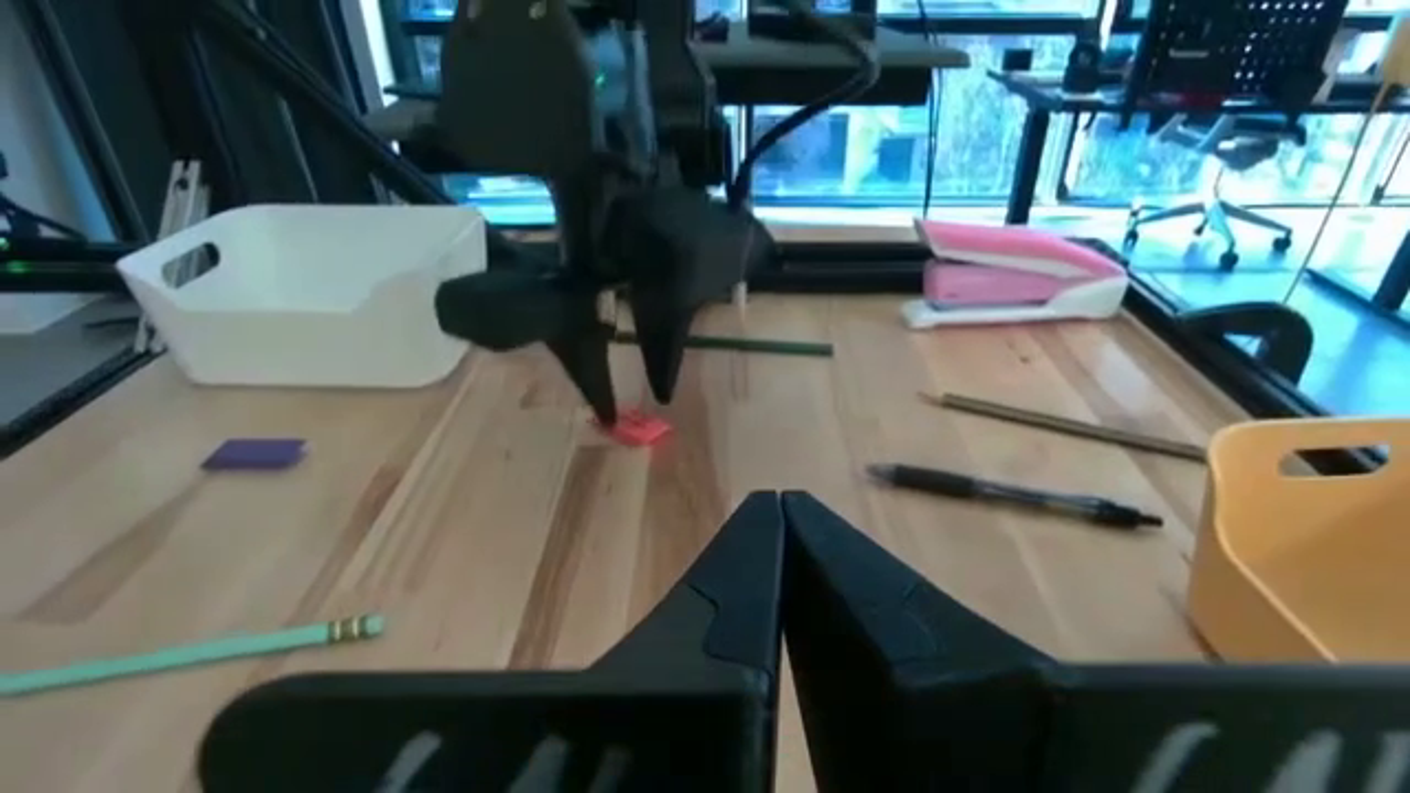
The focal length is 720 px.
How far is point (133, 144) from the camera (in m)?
2.20
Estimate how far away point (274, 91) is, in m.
0.52
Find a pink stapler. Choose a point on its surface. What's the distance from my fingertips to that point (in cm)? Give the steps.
Where the fingertips would meet: at (787, 518), depth ~ 10.9 cm
Pink stapler: at (1010, 274), depth ~ 52.5 cm
Ahead = object depth - fingertip depth = 52.5 - 10.9 = 41.6 cm
Right of the fingertips ~ 20.5 cm
Down from the fingertips ~ -10.9 cm
Straight-line distance = sqrt(ahead**2 + right**2 + down**2) = sqrt(41.6**2 + 20.5**2 + (-10.9)**2) = 47.6 cm
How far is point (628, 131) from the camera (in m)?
0.27
